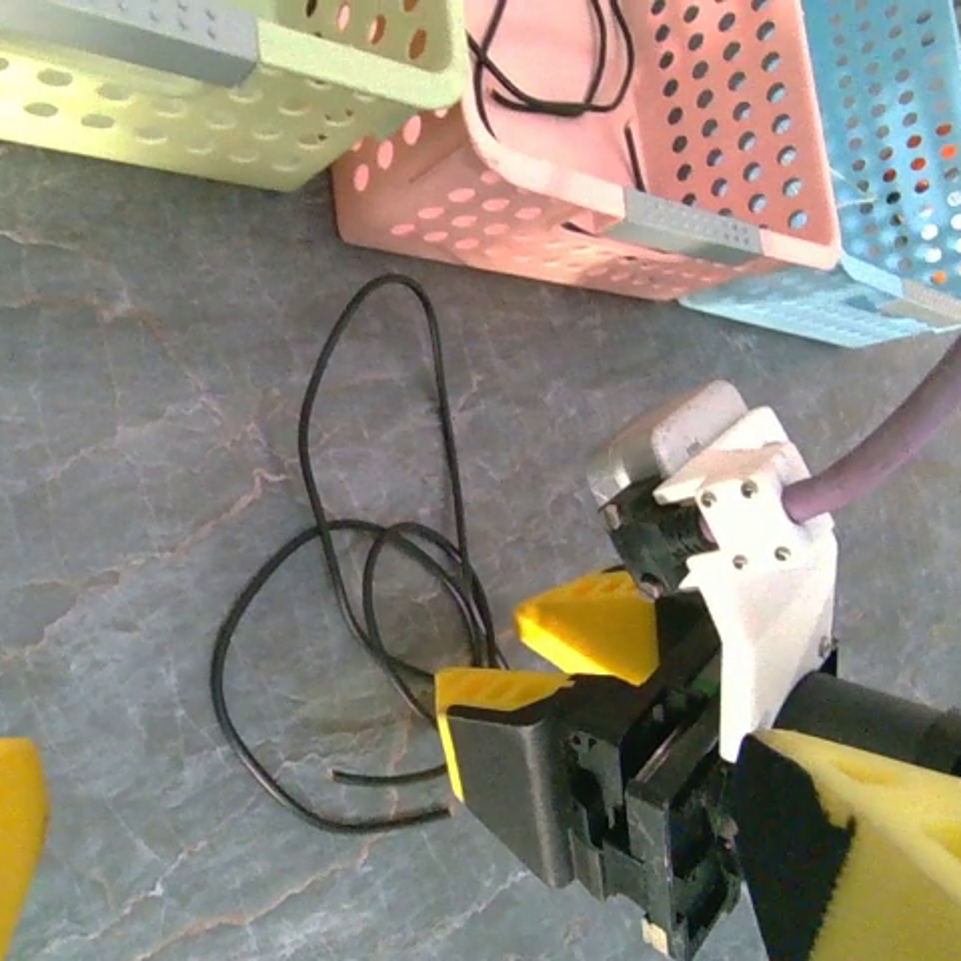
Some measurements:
Where would you grab the green plastic basket at [247, 91], its left or right side, to pull it out toward the nearest side edge of the image?
left

Is the left half of the image free of the part of the green plastic basket at [247, 91]?
no

